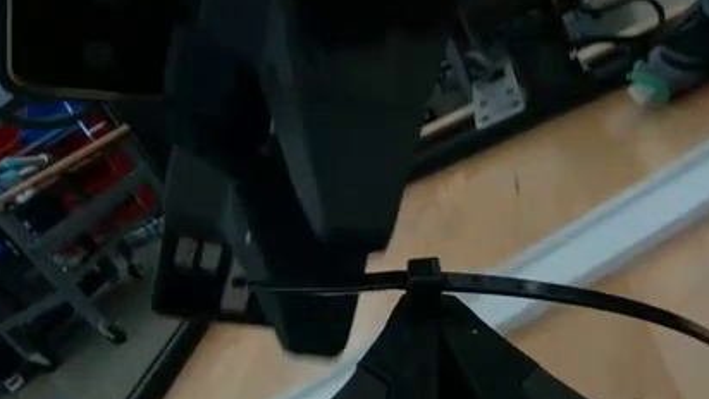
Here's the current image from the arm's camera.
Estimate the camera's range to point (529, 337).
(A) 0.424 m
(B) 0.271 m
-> B
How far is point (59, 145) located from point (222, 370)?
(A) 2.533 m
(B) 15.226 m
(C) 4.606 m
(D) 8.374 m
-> C
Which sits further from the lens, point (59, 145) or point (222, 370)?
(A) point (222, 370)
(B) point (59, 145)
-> B
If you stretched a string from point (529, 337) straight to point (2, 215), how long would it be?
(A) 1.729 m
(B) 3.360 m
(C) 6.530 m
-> B
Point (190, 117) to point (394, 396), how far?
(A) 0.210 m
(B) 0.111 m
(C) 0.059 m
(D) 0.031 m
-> B
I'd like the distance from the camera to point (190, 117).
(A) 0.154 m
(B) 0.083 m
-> A
